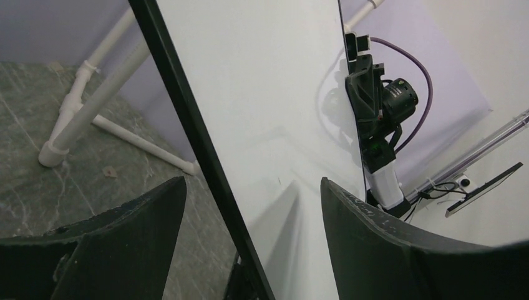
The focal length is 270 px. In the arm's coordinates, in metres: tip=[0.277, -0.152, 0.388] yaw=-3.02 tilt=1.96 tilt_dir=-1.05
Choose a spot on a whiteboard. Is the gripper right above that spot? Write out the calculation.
Whiteboard: pixel (267, 122)
Where the gripper would land: (252, 183)
Error right in the image ≈ -0.020 m, ignoring height (the point only appears right of the landing spot because of the viewpoint)
Error up in the image ≈ -0.009 m, ignoring height (the point only appears above the landing spot because of the viewpoint)
Image right, in the arm's axes = (cos(yaw), sin(yaw)) = (cos(-3.02), sin(-3.02)) = (-0.993, -0.121)
Image up, in the arm's axes = (-sin(yaw), cos(yaw)) = (0.121, -0.993)
Move = error right × image right + error up × image up = -0.020 × (-0.993, -0.121) + (-0.009) × (0.121, -0.993) = (0.019, 0.011) m
Target = tip + move = (0.277, -0.152) + (0.019, 0.011) = (0.296, -0.141) m
Length of the move = √(0.019² + 0.011²) = 0.022 m
Lined up (within 0.02 m)? 0.022 ≥ 0.02, so no
